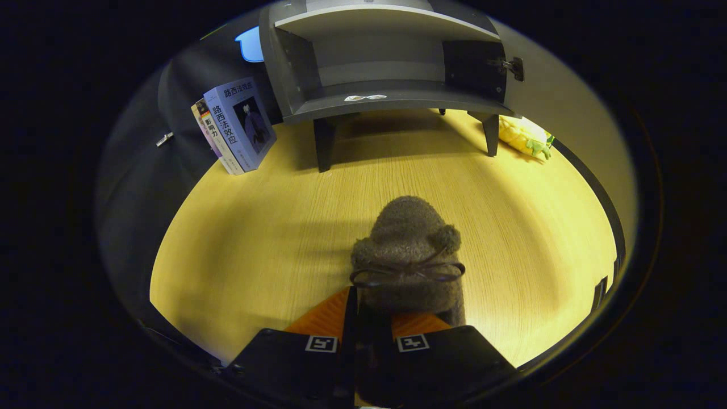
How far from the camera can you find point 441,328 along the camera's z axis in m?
0.075

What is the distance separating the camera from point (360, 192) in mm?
249

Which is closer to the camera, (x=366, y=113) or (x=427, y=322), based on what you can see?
(x=427, y=322)

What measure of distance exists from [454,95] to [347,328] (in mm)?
351

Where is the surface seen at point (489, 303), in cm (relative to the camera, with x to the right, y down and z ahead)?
(12.4, 10.8, 13.8)

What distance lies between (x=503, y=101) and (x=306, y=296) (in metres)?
0.422

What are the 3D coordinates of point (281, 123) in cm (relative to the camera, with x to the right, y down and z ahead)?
(-29.1, -34.2, 51.3)

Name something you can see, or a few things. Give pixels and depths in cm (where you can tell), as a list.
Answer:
- fuzzy grey-brown slipper shoe (408,250)
- grey shoe cabinet (386,62)
- wooden tabletop (255,244): 20.7 cm

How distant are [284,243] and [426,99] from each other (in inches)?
10.74

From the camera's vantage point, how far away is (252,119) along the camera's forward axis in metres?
0.305

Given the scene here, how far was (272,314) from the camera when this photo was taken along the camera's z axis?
14.9 cm

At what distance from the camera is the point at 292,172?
0.298 metres

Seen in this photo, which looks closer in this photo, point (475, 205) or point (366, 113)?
point (475, 205)

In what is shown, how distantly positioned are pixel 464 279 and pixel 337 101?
0.924 ft

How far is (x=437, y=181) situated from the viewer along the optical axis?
0.824 ft

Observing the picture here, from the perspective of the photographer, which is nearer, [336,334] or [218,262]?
[336,334]

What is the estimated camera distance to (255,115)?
312 mm

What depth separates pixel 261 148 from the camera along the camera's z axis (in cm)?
35.5
